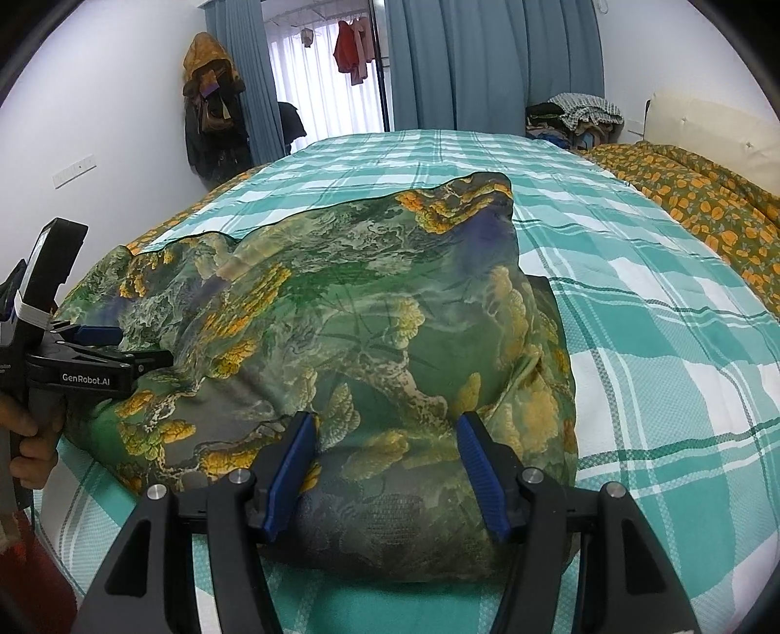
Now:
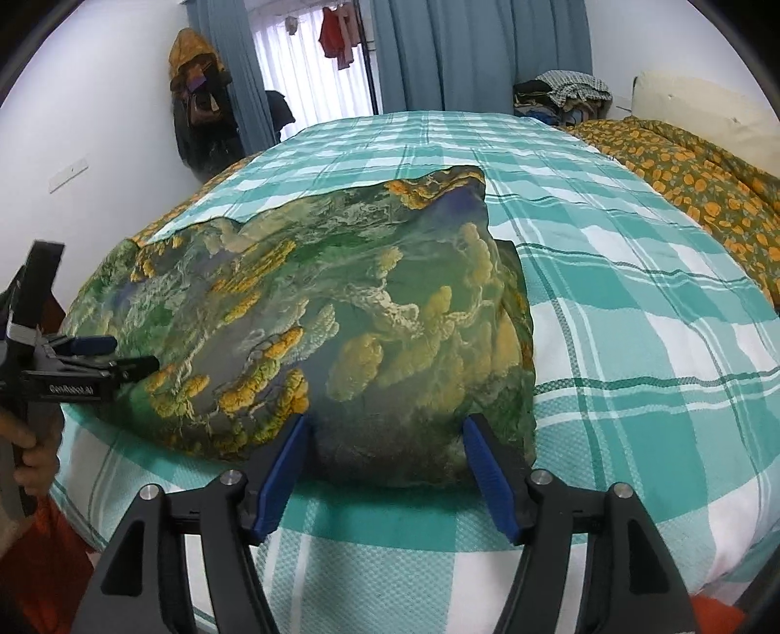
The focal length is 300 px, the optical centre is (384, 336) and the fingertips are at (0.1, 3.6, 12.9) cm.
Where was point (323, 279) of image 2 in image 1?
[328, 337]
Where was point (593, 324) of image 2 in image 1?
[635, 379]
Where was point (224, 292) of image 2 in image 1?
[214, 333]
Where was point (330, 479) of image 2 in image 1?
[331, 570]
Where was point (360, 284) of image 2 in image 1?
[376, 354]
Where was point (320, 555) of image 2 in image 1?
out of view
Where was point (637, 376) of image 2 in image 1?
[680, 440]
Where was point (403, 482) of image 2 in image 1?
[425, 575]
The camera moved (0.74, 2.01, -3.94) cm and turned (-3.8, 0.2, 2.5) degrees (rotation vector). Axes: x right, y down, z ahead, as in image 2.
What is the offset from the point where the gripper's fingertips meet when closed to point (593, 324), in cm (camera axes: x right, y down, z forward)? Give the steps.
Same point in image 1: (635, 379)
Lens distortion: too large to triangulate
Estimated depth ≈ 18.4 cm
Right of the camera ≈ 15.5 cm
Down from the camera ≈ -0.9 cm
Offset = (right, down, depth) − fingertips = (15.5, -0.9, 18.4) − (0.1, 3.6, 12.9) = (15.4, -4.5, 5.5) cm
If I closed now, would that point be between the fingertips? no
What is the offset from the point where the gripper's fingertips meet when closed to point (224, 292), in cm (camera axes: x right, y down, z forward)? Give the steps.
Same point in image 1: (214, 333)
Lens distortion: too large to triangulate
Estimated depth ≈ 19.2 cm
Right of the camera ≈ -11.5 cm
Down from the camera ≈ -3.2 cm
Offset = (right, down, depth) − fingertips = (-11.5, -3.2, 19.2) − (0.1, 3.6, 12.9) = (-11.6, -6.8, 6.3) cm
If I closed now, would that point be between the fingertips? no
